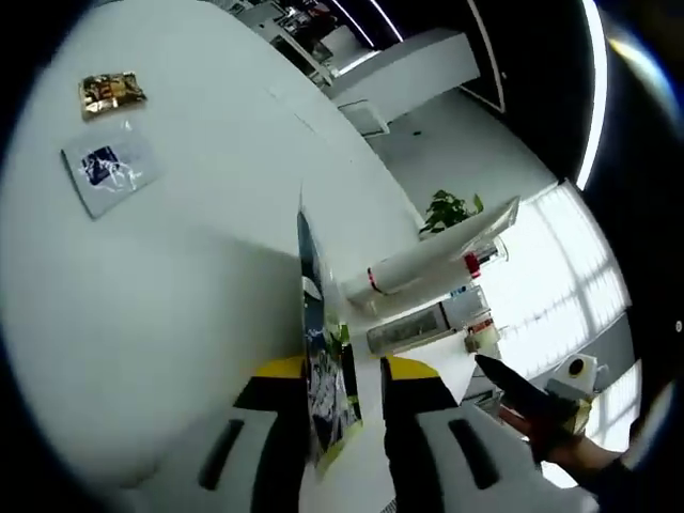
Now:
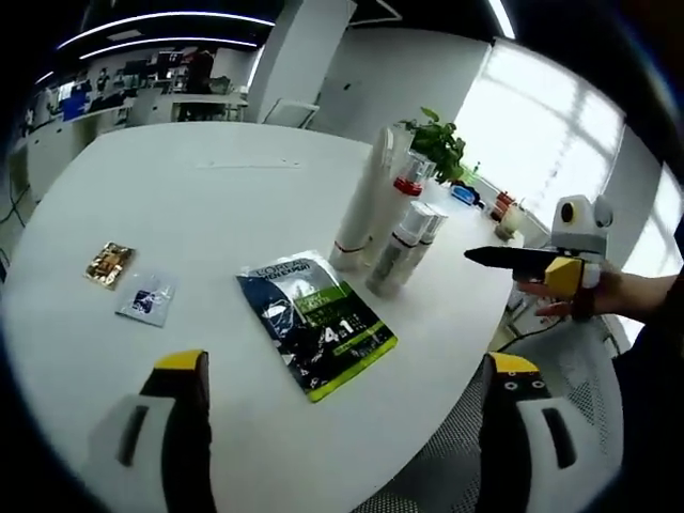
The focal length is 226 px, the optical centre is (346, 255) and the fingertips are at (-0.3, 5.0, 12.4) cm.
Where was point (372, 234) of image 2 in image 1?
[405, 286]
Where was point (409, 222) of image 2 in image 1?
[461, 303]
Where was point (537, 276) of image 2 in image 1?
[518, 409]
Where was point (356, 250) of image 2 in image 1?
[381, 292]
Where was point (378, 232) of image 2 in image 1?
[413, 289]
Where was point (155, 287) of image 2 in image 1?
[128, 159]
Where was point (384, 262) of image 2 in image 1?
[409, 325]
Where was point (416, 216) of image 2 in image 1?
[473, 301]
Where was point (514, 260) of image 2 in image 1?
[511, 385]
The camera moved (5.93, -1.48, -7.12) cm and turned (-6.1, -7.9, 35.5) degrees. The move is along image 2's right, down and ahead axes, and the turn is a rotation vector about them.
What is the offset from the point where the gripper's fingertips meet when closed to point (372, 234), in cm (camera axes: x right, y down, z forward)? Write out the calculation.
Same point in image 1: (405, 286)
Lens distortion: small
Without the rotation = (405, 286) rotated by (6.1, 7.9, -35.5) degrees = (438, 213)
Disparity in x = 438 - 372 = 66 px
Pixels from centre = 438 - 346 = 92 px
Depth = (focal length · move right - pixels from centre · move ahead) / disparity = (226 · 5.93 - 92 · (-7.12)) / 66 = (1340.18 - (-655.04)) / 66 = 1995.22 / 66 = 30.2 cm
Right of the camera = (x - centre x) · depth / focal length = (372 - 346) · 30.2 / 226 = 3.5 cm
Down from the camera = (y - centre y) · depth / focal length = (234 - 255) · 30.2 / 226 = -2.8 cm
From the fingertips = (right, down, depth) - fingertips = (3.5, -2.8, 30.2) - (-0.3, 5.0, 12.4) = (3.8, -7.8, 17.8) cm
Would the fingertips close on that exact spot? no
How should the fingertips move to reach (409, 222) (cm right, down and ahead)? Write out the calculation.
Same point in image 1: (461, 303)
Lens distortion: too large to triangulate
Depth ≈ 22.9 cm
Right of the camera ≈ 6.7 cm
Down from the camera ≈ -3.4 cm
From the fingertips = (right, down, depth) - fingertips = (6.7, -3.4, 22.9) - (-0.3, 5.0, 12.4) = (7.0, -8.4, 10.5) cm
Would the fingertips close on that exact spot? no
